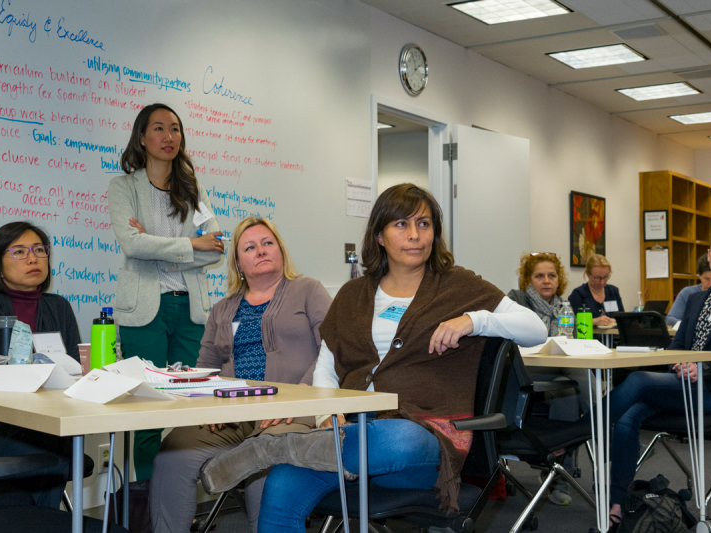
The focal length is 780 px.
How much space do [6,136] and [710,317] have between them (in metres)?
3.18

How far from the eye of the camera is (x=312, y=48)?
16.0 feet

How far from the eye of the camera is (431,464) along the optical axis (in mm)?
1811

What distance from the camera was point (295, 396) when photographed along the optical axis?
1.54 metres

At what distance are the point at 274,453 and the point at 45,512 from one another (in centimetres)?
50

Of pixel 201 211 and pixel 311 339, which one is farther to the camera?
pixel 201 211

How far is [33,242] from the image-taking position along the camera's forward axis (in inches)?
114

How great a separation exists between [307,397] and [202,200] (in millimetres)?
2372

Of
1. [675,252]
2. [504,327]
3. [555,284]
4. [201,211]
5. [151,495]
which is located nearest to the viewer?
[504,327]

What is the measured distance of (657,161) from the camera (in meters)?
9.74

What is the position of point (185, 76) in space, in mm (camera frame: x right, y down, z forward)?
(-888, -994, 4106)

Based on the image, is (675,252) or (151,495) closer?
(151,495)

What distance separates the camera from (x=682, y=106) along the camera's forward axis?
323 inches

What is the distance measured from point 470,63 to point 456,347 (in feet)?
15.7

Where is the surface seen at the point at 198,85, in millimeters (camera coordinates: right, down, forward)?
(-834, -962, 4171)

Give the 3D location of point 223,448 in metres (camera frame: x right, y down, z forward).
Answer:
(-0.41, 0.56, 2.43)

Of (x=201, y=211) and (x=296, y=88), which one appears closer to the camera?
(x=201, y=211)

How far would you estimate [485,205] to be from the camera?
6148 millimetres

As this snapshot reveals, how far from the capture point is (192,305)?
3.50 m

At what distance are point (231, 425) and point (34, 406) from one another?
3.88 ft

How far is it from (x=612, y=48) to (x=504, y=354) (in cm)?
496

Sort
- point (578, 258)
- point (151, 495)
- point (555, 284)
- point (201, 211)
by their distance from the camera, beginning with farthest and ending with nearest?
point (578, 258), point (555, 284), point (201, 211), point (151, 495)

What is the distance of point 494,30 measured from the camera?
18.9 ft
